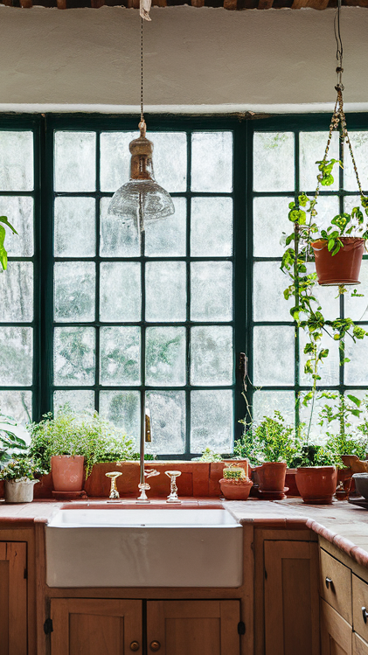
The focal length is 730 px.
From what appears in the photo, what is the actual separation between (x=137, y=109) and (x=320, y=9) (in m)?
1.00

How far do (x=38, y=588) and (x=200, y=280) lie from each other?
1.75m

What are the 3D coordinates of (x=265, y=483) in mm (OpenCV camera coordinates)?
(377, 721, 3363)

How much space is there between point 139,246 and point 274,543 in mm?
1684

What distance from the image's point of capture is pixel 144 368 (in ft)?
11.7

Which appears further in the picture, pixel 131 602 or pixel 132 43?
pixel 132 43

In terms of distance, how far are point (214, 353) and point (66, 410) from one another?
79 cm

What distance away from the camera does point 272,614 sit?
8.92ft

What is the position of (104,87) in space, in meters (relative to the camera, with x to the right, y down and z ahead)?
(-0.39, -1.16, 3.73)

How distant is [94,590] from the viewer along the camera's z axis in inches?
106

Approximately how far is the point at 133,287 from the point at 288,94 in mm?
1196

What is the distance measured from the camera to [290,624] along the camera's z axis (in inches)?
107

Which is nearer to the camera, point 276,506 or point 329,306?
point 276,506

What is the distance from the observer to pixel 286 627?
2.71 metres

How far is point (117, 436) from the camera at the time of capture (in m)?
3.50

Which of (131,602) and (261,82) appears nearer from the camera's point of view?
(131,602)

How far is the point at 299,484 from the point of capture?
322 cm

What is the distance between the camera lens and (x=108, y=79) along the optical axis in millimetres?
3742

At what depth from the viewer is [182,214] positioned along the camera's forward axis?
12.4 feet

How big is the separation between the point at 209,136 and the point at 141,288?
842mm

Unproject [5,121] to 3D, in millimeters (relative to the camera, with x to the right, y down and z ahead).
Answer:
(-894, -1016, 3775)
